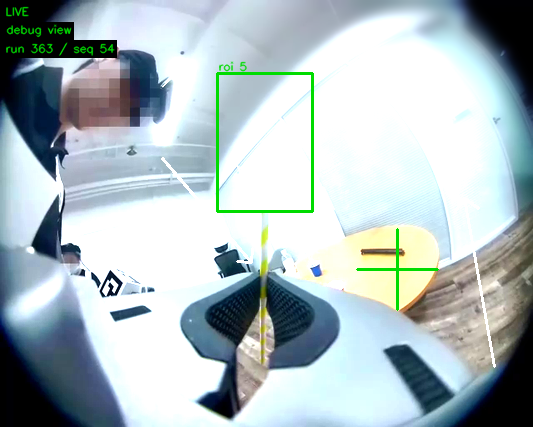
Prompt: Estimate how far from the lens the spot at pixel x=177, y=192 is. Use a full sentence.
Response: Looking through the camera, the spot at pixel x=177, y=192 is about 2.56 m away.

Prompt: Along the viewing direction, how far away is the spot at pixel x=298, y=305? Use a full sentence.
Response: The estimated depth of the spot at pixel x=298, y=305 from the camera is 0.07 m.

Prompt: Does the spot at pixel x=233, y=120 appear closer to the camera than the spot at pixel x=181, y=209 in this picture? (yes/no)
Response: yes

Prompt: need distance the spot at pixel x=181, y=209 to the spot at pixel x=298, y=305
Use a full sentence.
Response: The distance separating the spot at pixel x=181, y=209 and the spot at pixel x=298, y=305 is roughly 3.11 m.

